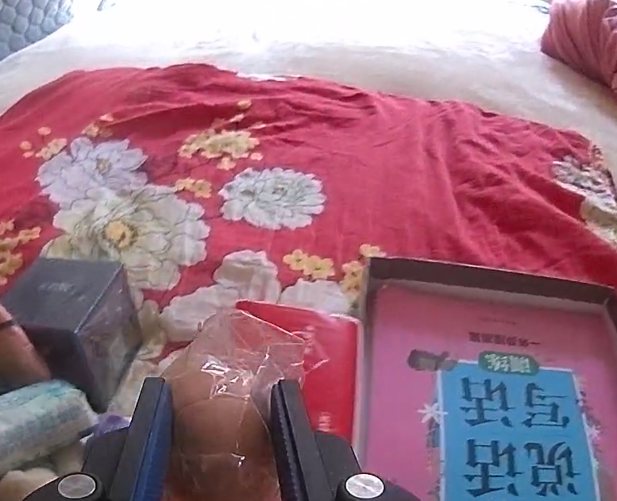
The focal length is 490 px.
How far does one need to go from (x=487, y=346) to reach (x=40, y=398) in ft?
0.977

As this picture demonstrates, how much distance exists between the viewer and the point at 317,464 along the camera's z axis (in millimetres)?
88

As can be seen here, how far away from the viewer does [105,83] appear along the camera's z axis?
2.162 feet

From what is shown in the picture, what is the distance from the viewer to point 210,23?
1005mm

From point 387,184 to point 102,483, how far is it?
46.5cm

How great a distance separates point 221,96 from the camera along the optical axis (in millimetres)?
636

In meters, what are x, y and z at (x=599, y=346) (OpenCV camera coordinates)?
(0.242, 0.074, 0.346)

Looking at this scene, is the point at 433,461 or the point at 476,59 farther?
the point at 476,59

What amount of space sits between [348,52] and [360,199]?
501 mm

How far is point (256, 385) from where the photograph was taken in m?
0.121

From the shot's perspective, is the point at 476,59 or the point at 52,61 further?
the point at 476,59

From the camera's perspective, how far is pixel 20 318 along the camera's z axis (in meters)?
0.261

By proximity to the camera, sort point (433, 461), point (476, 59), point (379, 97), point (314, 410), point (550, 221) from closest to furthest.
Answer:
point (314, 410)
point (433, 461)
point (550, 221)
point (379, 97)
point (476, 59)

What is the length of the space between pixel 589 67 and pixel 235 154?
86.2 centimetres

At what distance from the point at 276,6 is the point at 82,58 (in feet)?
1.774

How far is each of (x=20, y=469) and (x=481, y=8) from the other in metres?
1.642

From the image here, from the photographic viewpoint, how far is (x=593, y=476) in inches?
10.26

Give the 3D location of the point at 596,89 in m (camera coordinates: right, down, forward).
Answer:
(0.631, -0.341, 0.882)

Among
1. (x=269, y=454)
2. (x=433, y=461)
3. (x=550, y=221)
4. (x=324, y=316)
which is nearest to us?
(x=269, y=454)

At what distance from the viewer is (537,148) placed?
1.975 ft

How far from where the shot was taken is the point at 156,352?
1.071ft

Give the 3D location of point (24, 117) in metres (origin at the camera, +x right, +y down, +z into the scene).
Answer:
(-0.390, -0.192, 0.586)

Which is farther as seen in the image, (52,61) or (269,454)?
(52,61)
